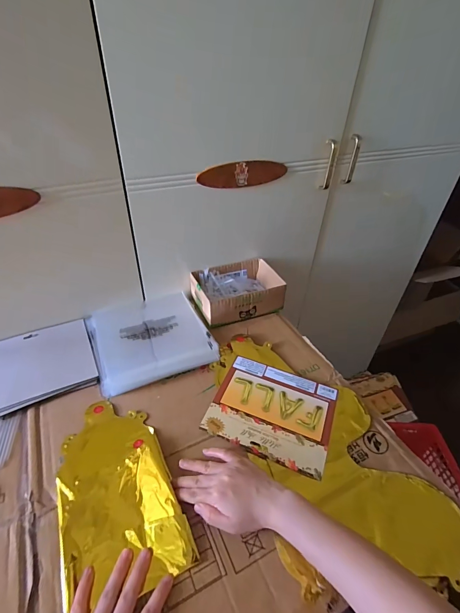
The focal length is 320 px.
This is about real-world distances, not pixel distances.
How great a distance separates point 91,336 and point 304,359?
16.54 inches

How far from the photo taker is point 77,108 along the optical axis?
3.329 ft

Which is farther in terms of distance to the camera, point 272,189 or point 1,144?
point 1,144

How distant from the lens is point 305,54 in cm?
62.0

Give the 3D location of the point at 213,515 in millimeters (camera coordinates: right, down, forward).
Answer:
(-21, 257, 395)

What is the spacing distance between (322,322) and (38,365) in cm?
142.2

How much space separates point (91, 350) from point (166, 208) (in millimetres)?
327

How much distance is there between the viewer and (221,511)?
393 millimetres

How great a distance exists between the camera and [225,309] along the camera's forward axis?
665 mm

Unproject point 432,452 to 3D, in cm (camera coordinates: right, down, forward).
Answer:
(52.6, 37.9, 83.1)

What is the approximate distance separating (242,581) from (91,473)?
235mm

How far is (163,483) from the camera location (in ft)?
1.425

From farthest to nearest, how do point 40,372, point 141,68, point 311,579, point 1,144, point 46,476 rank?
point 1,144, point 141,68, point 40,372, point 46,476, point 311,579

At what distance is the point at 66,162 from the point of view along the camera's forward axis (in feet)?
3.649

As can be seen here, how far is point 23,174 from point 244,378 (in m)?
1.003

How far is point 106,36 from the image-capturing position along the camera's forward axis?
57.6 centimetres

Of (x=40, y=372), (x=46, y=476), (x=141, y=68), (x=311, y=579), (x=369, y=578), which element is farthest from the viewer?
(x=141, y=68)

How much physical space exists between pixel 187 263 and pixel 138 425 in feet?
1.271

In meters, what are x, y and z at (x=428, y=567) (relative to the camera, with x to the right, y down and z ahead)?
(0.244, 0.322, 0.395)

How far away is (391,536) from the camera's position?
1.340ft

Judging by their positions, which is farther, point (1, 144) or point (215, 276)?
point (1, 144)

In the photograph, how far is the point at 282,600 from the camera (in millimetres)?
358
